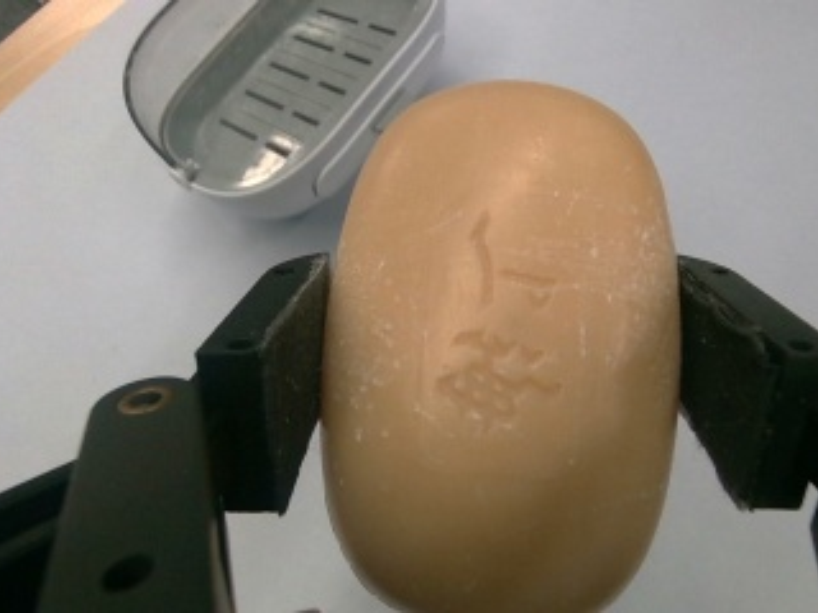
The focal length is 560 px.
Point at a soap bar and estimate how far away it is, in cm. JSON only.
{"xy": [499, 404], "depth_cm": 7.9}
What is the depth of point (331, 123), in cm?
20.7
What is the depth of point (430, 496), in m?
0.08
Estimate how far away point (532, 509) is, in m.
0.08
